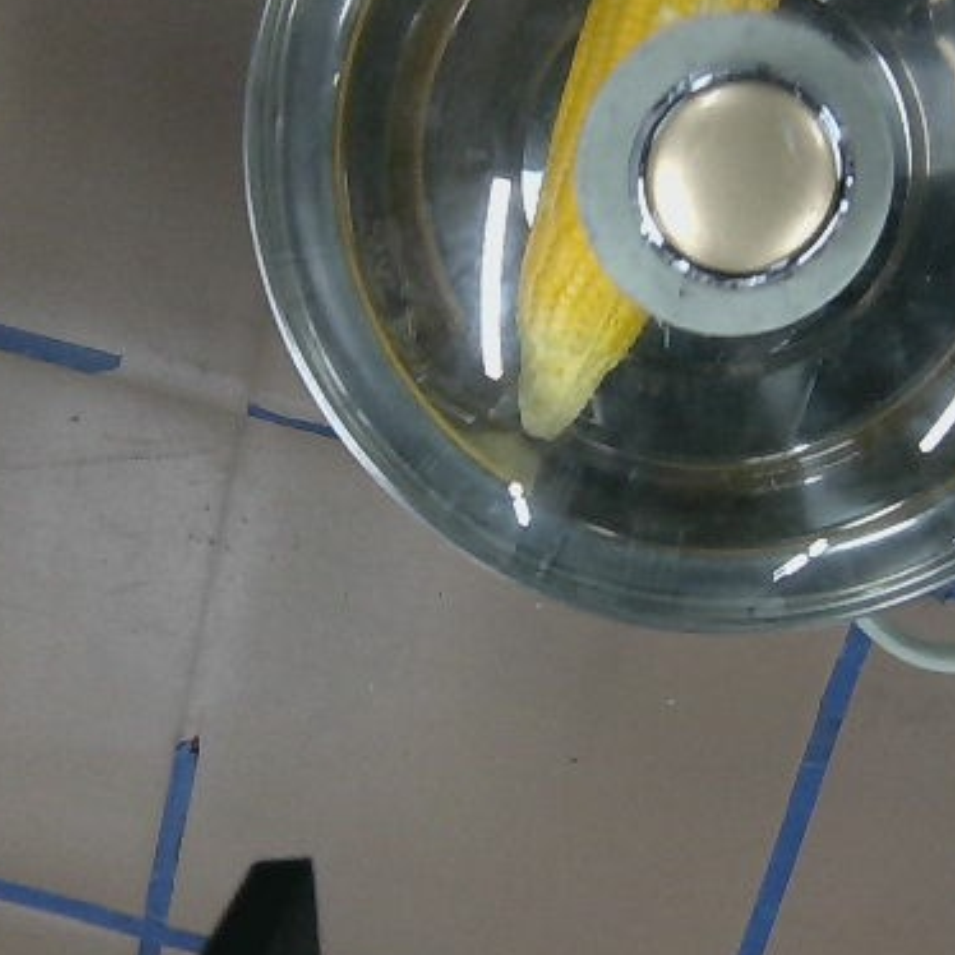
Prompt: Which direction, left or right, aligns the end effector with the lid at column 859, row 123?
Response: Right.

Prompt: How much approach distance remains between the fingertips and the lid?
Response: About 10.1 cm.

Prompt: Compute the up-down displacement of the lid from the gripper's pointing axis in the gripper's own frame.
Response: 11.5 cm up.

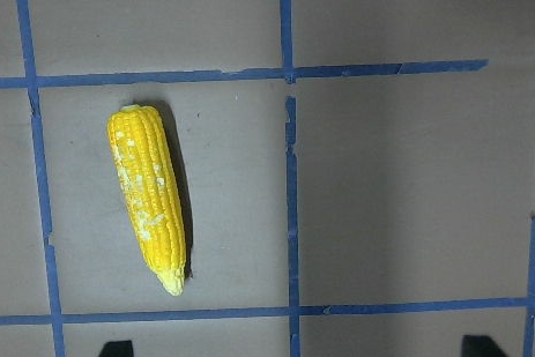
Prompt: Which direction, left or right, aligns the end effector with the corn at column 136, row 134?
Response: Left.

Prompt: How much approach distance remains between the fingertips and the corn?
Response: About 30.5 cm.

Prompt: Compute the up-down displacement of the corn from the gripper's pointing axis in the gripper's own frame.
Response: 4.4 cm up.

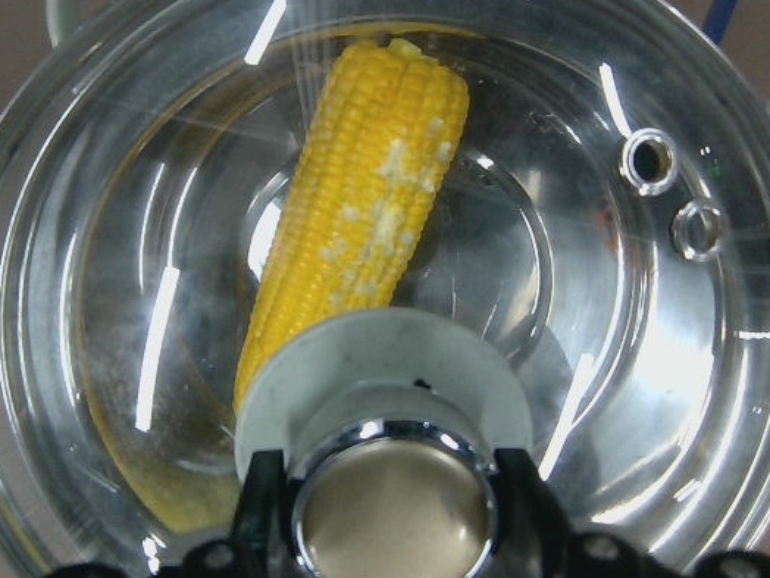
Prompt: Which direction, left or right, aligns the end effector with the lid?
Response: Right.

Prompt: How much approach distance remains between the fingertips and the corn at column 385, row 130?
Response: About 7.0 cm.

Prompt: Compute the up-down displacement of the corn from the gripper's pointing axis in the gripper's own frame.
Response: 8.6 cm up.

